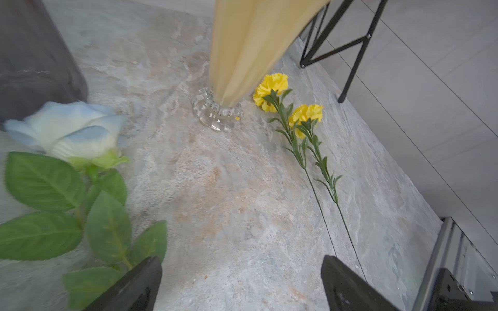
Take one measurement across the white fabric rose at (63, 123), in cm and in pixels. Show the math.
Real size ≈ 4.5 cm
Endpoints: (57, 157), (68, 103)
Size in pixels = √((68 - 57)² + (157 - 103)²) = 55 px
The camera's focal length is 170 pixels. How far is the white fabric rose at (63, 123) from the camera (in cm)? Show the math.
Depth = focal length × real size / size in pixels = 170 × 4.5 / 55 = 13.9 cm
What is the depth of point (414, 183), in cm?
55.0
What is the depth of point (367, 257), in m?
0.29
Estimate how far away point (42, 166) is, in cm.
14.5
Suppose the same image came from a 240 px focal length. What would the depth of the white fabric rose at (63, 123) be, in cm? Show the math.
Depth = focal length × real size / size in pixels = 240 × 4.5 / 55 = 19.6 cm
